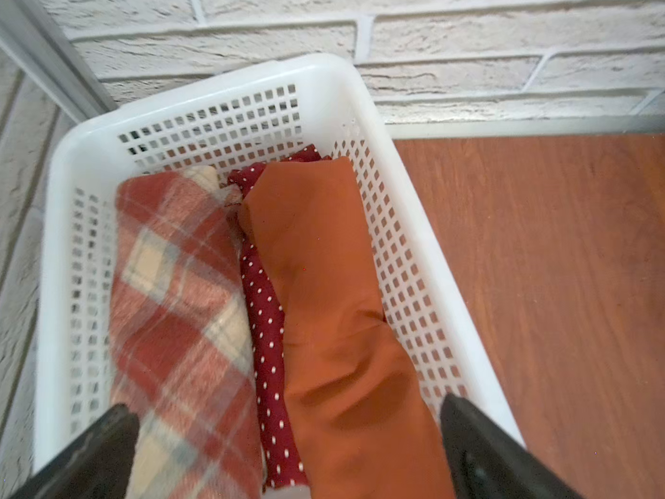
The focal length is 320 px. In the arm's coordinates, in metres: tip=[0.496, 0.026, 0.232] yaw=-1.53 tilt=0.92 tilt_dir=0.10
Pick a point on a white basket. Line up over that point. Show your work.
White basket: pixel (234, 119)
Where the gripper would land: (310, 402)
Error right in the picture ≈ -0.065 m
Error up in the picture ≈ 0.224 m
Picture right, in the arm's axes = (cos(yaw), sin(yaw)) = (cos(-1.53), sin(-1.53)) = (0.041, -0.999)
Picture up, in the arm's axes = (-sin(yaw), cos(yaw)) = (0.999, 0.041)
Move = error right × picture right + error up × picture up = -0.065 × (0.041, -0.999) + 0.224 × (0.999, 0.041) = (0.221, 0.074) m
New position = tip + move = (0.496, 0.026) + (0.221, 0.074) = (0.717, 0.100) m
Length of the move = √(0.221² + 0.074²) = 0.233 m
Lined up to begin with (within 0.02 m)? 0.233 ≥ 0.02, so no
